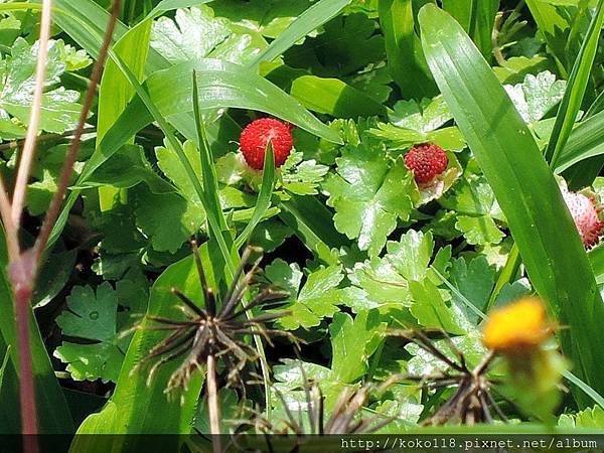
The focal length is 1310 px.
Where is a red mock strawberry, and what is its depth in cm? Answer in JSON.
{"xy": [262, 139], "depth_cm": 32.5}
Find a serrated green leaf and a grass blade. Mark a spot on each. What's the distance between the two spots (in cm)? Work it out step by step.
Serrated green leaf: at (201, 37), depth ~ 34.8 cm
Grass blade: at (261, 197), depth ~ 28.9 cm
Gap across the image ~ 4.7 cm
Depth gap = 34.8 - 28.9 = 5.9 cm
Total distance = sqrt(gap across the image**2 + depth gap**2) = sqrt(4.7**2 + 5.9**2) = 7.5 cm
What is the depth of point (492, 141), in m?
0.298
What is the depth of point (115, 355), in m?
0.300
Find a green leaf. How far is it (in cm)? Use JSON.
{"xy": [225, 95], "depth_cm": 30.3}
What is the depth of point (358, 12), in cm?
36.6
